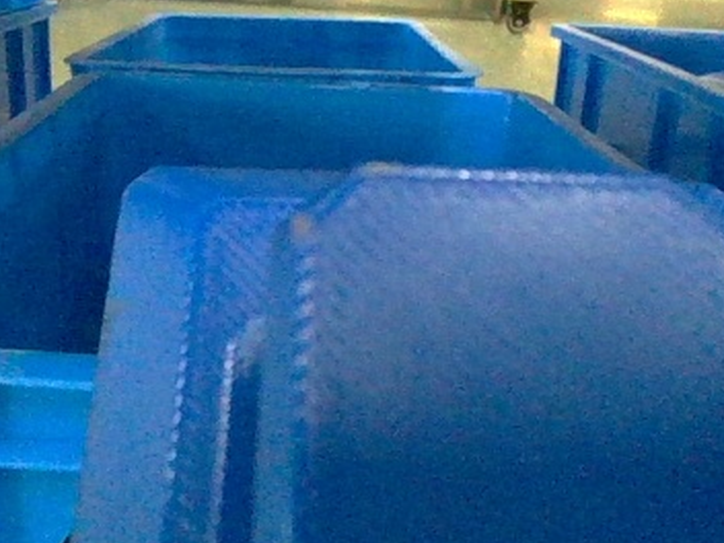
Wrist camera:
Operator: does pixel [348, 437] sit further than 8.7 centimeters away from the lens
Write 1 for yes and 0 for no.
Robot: 0
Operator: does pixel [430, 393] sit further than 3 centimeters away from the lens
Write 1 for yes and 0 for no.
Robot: 1
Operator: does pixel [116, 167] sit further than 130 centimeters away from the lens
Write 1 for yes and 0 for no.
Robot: 0
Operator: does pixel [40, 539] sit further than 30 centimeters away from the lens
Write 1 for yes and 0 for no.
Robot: 0
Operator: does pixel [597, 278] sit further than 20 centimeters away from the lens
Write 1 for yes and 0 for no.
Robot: 0
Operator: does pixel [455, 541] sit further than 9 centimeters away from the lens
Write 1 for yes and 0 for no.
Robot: 0
